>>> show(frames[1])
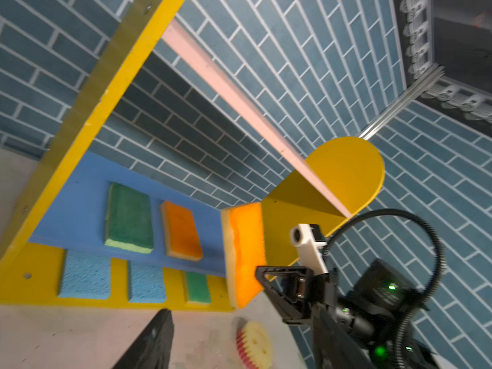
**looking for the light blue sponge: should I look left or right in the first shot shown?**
left

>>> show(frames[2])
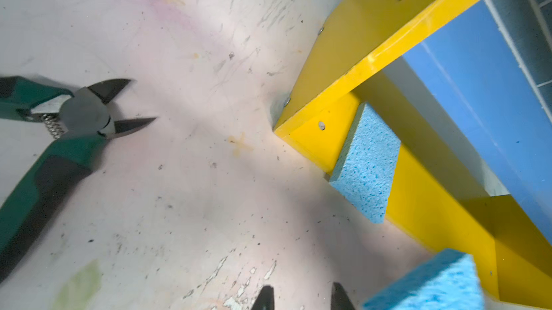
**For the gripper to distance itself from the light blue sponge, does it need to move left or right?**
left

